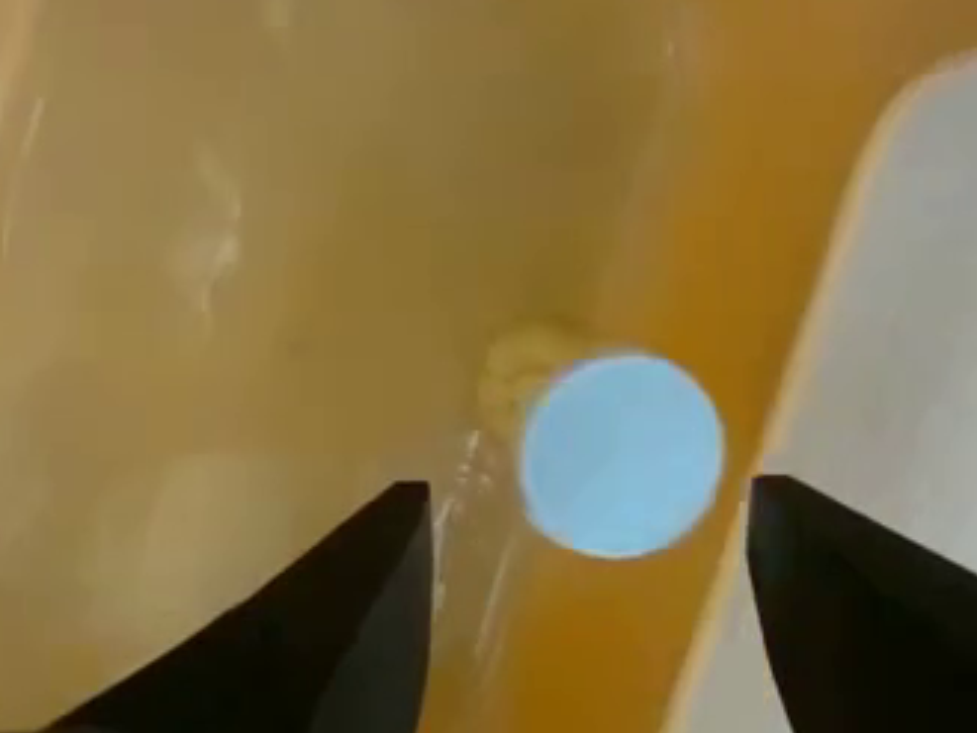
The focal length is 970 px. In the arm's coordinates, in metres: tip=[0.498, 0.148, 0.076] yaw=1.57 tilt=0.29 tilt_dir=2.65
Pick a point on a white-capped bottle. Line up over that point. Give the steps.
White-capped bottle: at (619, 455)
Going straight down, the gripper lands at: (592, 500)
Error right in the picture ≈ 0.003 m
Error up in the picture ≈ 0.006 m
Picture right, in the arm's axes = (cos(yaw), sin(yaw)) = (cos(1.57), sin(1.57)) = (0.001, 1.000)
Picture up, in the arm's axes = (-sin(yaw), cos(yaw)) = (-1.000, 0.001)
Move = error right × picture right + error up × picture up = 0.003 × (0.001, 1.000) + 0.006 × (-1.000, 0.001) = (-0.006, 0.003) m
Target = tip + move = (0.498, 0.148) + (-0.006, 0.003) = (0.492, 0.151) m
Length of the move = √((-0.006)² + 0.003²) = 0.007 m
Lined up before moving (within 0.02 m)? 0.007 < 0.02, so yes
